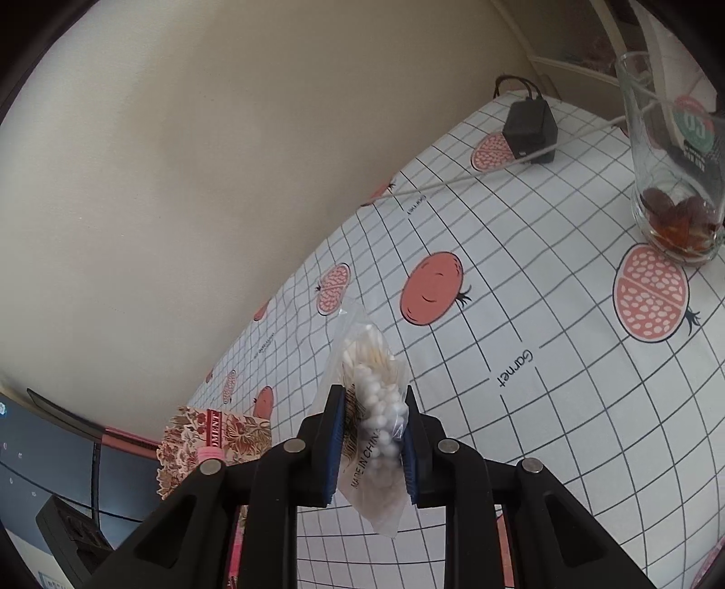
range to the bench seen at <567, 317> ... 5.8 in
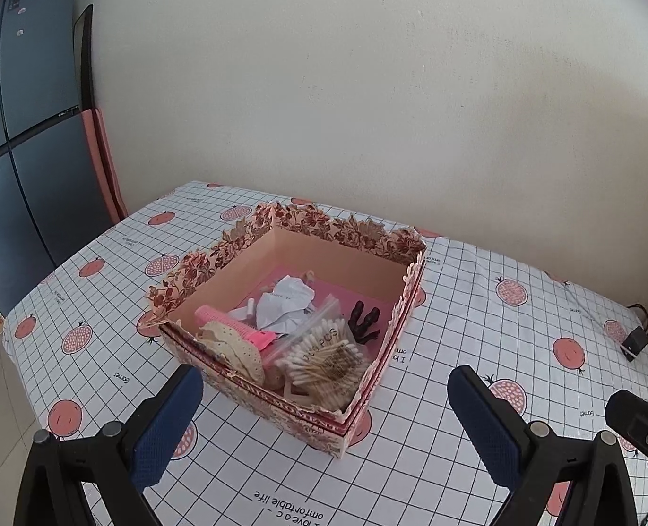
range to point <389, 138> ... 21.8 in
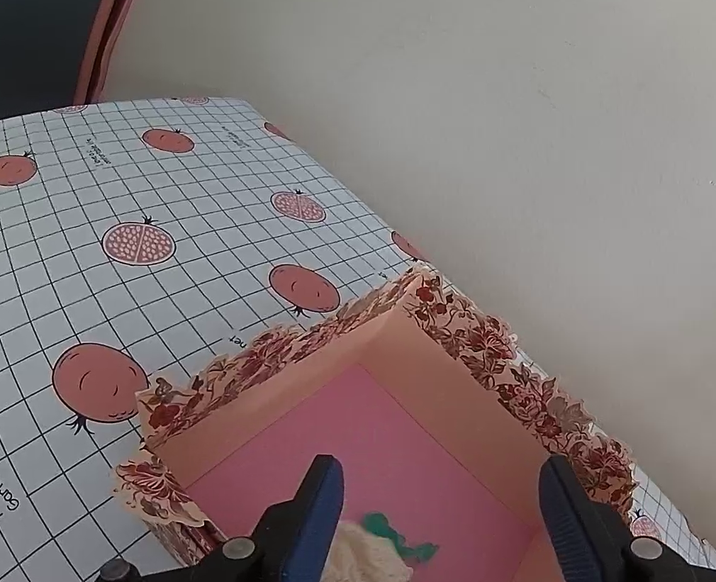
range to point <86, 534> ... 7.1 in
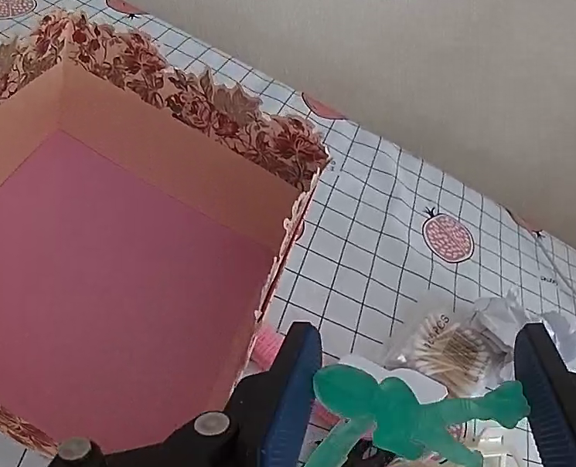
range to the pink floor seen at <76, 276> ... 12.0 in
